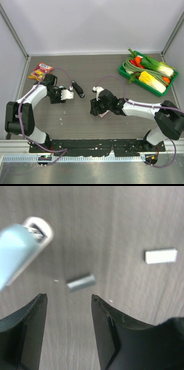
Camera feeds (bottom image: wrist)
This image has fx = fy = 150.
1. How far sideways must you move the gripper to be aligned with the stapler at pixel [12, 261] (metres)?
left: 0.047m
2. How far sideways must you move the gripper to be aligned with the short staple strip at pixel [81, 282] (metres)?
right: 0.015m
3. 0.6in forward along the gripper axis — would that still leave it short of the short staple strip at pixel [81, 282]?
yep
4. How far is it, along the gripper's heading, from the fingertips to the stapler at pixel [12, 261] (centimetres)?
1.1cm
